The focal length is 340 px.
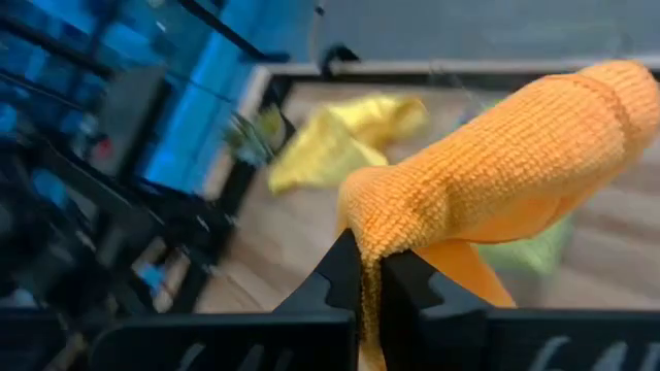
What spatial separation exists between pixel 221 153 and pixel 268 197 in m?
0.23

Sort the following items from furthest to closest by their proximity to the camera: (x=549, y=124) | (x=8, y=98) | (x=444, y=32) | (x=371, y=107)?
(x=8, y=98) → (x=444, y=32) → (x=371, y=107) → (x=549, y=124)

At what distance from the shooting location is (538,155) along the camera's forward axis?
0.10 m

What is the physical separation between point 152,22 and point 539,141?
3288 mm

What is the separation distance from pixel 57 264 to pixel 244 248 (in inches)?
12.23

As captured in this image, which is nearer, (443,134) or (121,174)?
(443,134)

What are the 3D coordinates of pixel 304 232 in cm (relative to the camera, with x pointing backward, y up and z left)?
(-55.1, -7.5, 5.3)

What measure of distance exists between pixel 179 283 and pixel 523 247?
0.65 meters

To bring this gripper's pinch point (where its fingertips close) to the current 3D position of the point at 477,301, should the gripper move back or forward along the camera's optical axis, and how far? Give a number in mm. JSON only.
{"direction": "back", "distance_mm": 48}

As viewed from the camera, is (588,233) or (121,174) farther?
(121,174)

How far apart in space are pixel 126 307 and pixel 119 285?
0.084 feet

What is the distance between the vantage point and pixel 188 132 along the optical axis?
2.72 meters

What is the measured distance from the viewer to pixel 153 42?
8.894 feet

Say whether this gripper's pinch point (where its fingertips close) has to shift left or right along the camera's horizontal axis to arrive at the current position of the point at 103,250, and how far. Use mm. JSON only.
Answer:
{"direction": "left", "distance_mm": 280}

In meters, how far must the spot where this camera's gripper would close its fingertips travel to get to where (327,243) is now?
0.41

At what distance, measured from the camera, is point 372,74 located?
561mm

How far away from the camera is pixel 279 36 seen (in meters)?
2.61

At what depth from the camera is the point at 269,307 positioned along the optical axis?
0.54 meters

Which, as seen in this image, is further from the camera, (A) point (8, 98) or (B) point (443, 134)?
(A) point (8, 98)

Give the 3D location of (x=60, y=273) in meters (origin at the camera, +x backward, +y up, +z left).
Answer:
(-0.351, -0.093, 0.295)

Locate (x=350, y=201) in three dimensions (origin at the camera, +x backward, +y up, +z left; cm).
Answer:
(-10.1, -0.4, -0.4)

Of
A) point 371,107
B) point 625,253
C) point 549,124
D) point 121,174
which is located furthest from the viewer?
point 121,174

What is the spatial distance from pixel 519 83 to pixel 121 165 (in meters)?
0.92

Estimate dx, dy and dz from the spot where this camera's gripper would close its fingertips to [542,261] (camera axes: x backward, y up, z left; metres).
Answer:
(-0.217, -0.055, -0.191)

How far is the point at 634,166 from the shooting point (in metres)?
0.31

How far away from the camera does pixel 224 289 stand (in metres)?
0.64

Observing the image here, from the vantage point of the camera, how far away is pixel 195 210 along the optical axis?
26.89 inches
